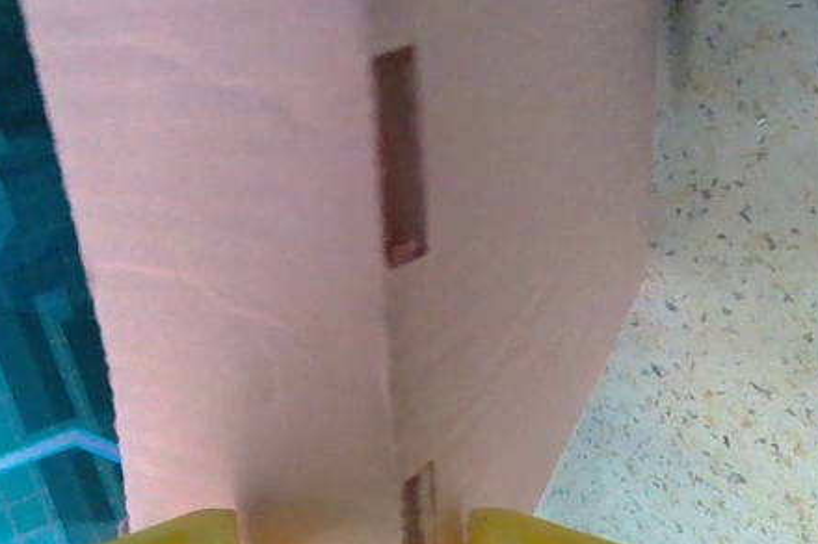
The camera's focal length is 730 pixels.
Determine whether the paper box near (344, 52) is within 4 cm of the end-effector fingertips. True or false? false
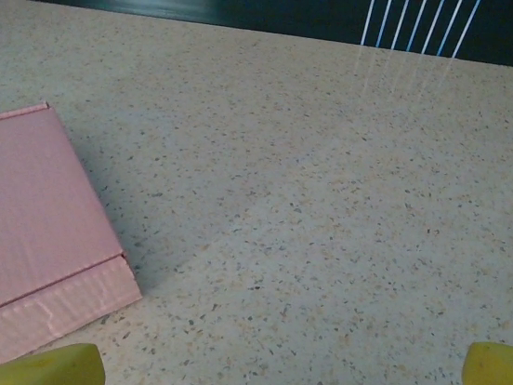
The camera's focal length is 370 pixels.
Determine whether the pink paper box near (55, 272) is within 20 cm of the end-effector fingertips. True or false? true
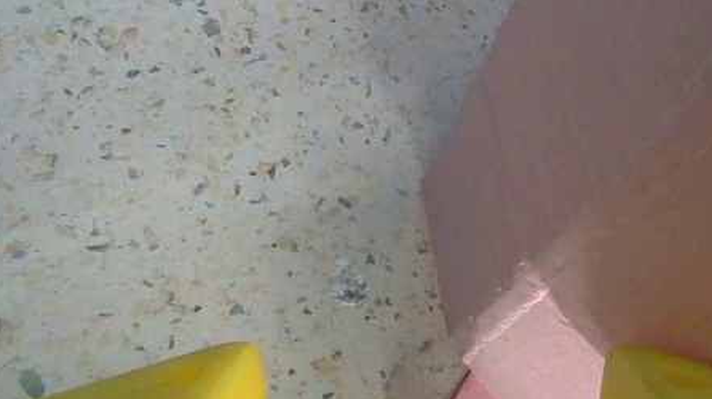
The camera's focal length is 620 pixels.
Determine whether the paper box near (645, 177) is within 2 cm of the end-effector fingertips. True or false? false
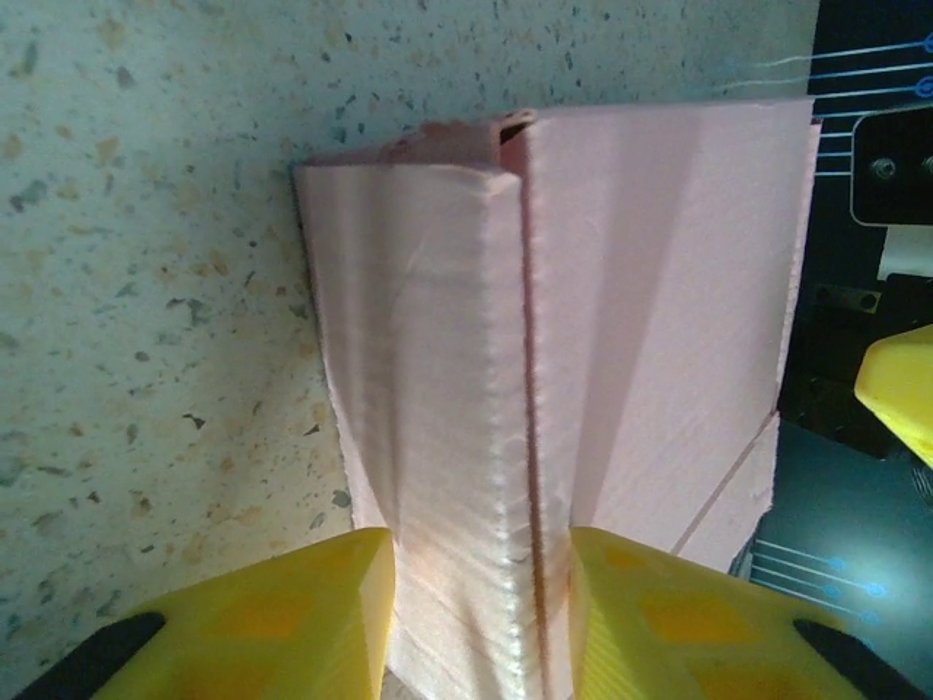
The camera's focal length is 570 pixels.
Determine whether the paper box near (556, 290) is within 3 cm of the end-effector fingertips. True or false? false
